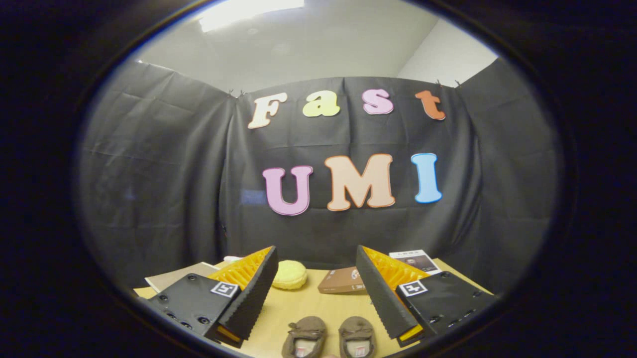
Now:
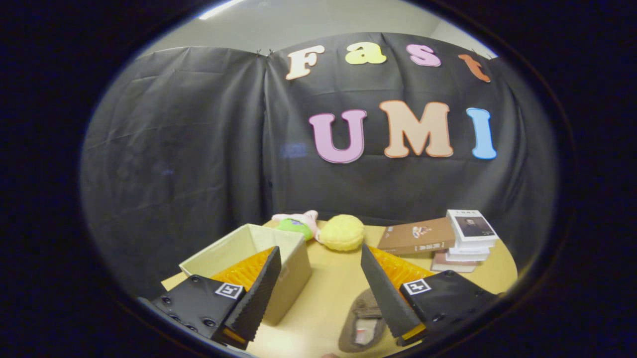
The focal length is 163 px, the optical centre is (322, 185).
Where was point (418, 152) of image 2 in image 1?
[359, 205]
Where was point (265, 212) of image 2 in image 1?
[219, 254]
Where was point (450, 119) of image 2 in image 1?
[392, 169]
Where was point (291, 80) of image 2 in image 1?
[252, 130]
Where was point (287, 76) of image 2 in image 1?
[249, 125]
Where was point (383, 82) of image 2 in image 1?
[332, 136]
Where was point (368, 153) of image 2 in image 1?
[313, 207]
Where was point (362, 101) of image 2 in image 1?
[311, 156]
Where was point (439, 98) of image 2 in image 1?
[384, 148]
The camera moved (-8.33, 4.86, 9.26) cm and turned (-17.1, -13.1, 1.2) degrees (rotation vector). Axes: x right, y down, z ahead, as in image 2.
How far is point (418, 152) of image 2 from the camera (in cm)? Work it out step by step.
Same point in image 1: (359, 205)
Lens distortion: too large to triangulate
Depth by eye ≈ 67.9 cm
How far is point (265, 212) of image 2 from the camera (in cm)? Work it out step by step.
Same point in image 1: (219, 254)
Lens distortion: too large to triangulate
Depth by eye ≈ 101.8 cm
